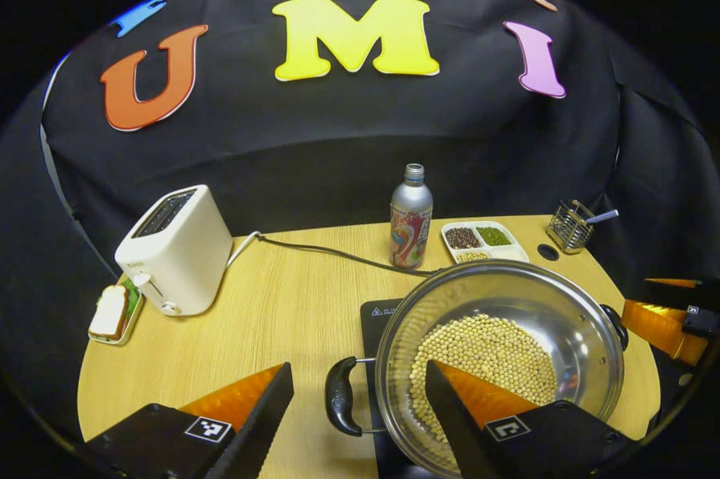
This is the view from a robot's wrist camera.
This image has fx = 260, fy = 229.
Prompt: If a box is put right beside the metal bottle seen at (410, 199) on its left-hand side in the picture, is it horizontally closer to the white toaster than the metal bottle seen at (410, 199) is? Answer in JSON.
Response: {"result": "yes"}

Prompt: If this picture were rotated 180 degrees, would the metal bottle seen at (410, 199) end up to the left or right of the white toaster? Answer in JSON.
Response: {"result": "left"}

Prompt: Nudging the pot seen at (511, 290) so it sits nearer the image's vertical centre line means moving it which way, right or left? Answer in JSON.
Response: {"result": "left"}

